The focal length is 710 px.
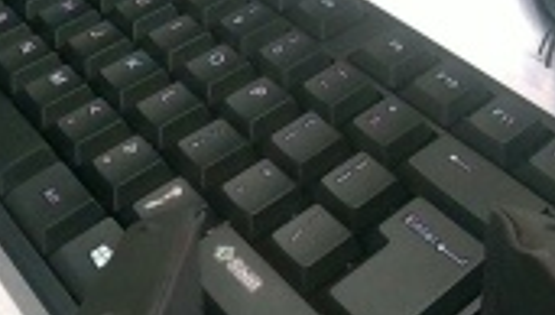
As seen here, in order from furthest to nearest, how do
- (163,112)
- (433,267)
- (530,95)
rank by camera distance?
(530,95), (163,112), (433,267)

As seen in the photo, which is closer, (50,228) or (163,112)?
(50,228)

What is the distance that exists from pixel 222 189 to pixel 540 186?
75 mm

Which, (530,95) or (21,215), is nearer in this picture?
(21,215)

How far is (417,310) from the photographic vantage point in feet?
0.467

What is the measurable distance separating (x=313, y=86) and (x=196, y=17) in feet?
0.167

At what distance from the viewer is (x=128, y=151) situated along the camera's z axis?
0.177m

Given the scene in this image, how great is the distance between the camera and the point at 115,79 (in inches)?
7.72

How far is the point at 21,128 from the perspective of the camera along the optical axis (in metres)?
0.188

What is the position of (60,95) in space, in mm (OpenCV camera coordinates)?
(-59, -16, 194)

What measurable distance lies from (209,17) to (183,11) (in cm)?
1.2

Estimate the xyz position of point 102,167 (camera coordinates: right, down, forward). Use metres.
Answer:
(-0.043, 0.003, 0.174)

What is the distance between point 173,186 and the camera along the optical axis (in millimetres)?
169

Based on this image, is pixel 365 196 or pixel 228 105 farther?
pixel 228 105

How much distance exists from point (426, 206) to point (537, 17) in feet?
0.392

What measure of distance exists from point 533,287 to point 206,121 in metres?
0.118

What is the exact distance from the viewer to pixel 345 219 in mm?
162

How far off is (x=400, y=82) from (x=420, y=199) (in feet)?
0.139

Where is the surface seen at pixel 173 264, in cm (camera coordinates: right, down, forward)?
(-1.3, 1.3, 8.6)

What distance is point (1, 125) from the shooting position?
0.621 ft

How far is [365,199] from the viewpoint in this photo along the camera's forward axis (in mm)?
162

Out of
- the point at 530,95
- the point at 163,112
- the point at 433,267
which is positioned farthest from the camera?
the point at 530,95

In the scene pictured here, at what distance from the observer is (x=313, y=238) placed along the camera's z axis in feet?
0.510
